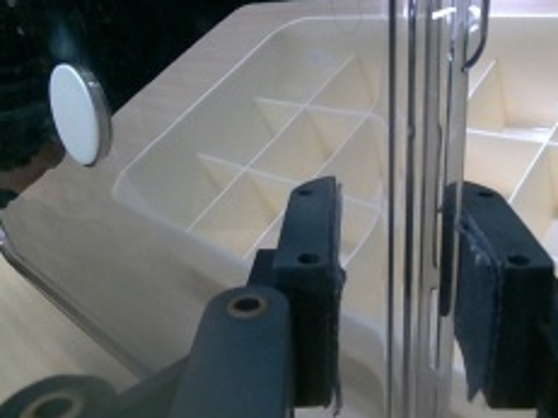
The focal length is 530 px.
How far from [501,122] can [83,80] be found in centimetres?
23.5

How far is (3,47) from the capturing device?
256mm

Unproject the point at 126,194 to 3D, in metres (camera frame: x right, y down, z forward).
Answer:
(-0.060, -0.006, 0.220)

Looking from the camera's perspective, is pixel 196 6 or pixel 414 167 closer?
pixel 414 167

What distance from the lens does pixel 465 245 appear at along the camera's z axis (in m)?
0.084

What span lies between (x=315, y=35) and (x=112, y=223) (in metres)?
0.143

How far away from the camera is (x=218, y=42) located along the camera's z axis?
6.65 inches

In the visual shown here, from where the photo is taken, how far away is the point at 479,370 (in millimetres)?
81

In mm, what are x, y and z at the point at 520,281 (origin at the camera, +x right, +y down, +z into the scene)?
(35, 10, 72)

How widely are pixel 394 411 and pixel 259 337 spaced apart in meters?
0.042

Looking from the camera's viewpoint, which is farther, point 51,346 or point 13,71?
point 51,346

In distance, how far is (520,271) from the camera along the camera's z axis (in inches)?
2.82

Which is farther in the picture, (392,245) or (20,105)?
(20,105)

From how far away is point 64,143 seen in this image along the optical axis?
24.6cm

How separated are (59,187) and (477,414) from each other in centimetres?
21.4

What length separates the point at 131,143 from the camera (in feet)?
0.697

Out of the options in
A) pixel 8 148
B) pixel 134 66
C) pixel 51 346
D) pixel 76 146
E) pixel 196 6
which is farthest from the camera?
pixel 51 346

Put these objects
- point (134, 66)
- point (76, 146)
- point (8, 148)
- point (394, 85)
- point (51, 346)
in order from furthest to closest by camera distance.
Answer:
point (51, 346) → point (8, 148) → point (76, 146) → point (134, 66) → point (394, 85)

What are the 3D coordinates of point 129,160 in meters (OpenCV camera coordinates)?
(-0.058, -0.019, 0.215)

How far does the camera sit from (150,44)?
19.0 cm

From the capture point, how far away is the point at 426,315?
87 mm

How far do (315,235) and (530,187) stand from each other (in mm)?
189

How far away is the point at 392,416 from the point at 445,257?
0.106ft
